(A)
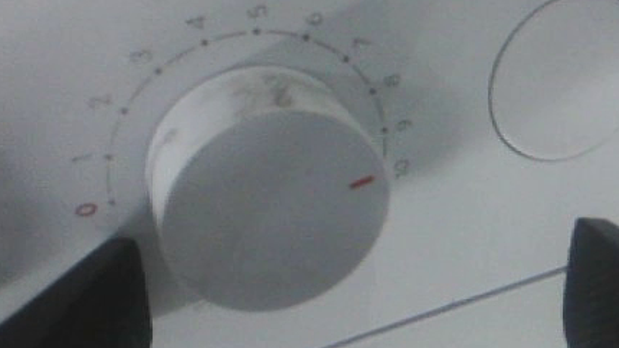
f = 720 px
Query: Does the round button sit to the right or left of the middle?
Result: right
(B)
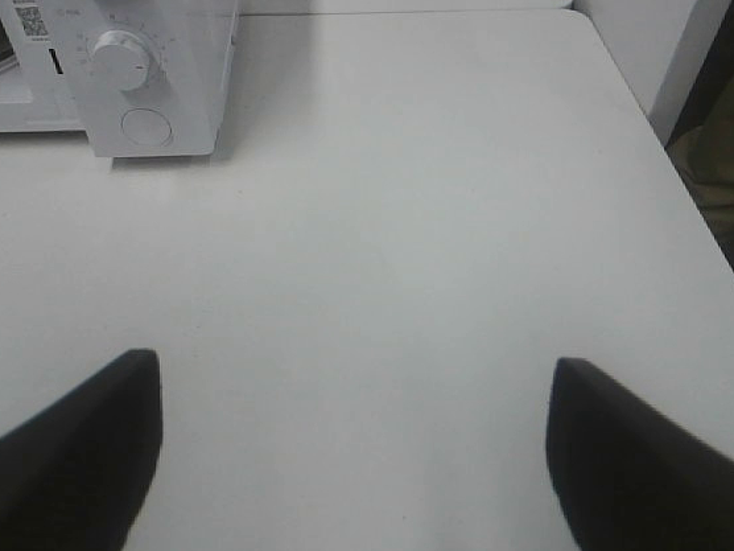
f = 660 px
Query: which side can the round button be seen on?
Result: left
